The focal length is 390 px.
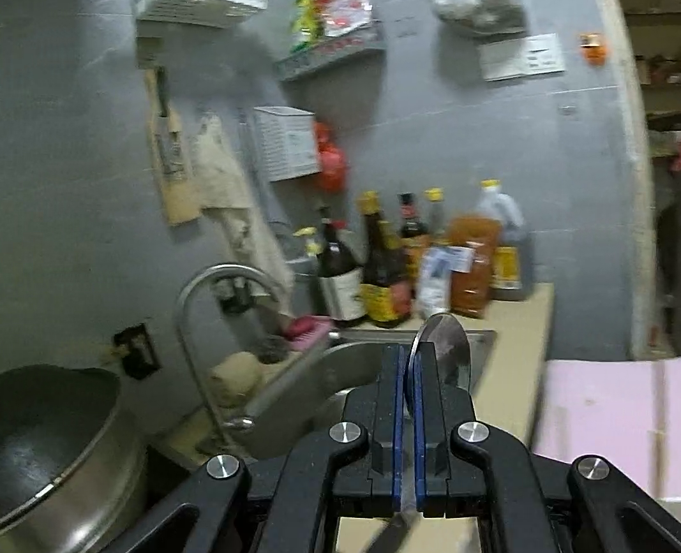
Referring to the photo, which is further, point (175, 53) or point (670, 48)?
point (670, 48)

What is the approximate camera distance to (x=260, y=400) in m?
0.64

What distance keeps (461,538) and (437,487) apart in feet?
1.05

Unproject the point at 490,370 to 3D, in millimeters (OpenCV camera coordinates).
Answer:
(222, 145, 550)

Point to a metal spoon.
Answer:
(443, 344)

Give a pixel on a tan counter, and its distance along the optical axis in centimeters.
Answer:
(522, 367), 53.0 centimeters

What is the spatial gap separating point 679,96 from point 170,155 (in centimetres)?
216.4

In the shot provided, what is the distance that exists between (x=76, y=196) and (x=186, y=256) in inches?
9.02

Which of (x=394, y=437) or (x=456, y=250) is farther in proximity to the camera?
(x=456, y=250)

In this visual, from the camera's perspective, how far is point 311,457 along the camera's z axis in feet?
0.24

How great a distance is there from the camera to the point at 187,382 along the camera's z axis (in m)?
0.64

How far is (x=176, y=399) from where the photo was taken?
60.8 cm

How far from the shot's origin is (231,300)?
72.2 cm

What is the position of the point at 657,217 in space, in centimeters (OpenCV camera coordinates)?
(152.9, -27.1, 143.3)

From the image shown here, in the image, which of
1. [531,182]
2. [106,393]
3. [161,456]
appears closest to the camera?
[106,393]

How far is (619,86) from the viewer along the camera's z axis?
56.8 cm

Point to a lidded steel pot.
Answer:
[30, 462]

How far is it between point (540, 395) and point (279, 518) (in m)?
0.51

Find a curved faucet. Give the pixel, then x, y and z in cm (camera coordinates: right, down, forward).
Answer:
(182, 321), at (-20.9, 5.9, 48.3)

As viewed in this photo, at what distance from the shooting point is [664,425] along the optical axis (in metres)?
0.31

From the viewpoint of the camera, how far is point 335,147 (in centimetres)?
95.0

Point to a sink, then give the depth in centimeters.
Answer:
[336,373], 78.5 centimeters
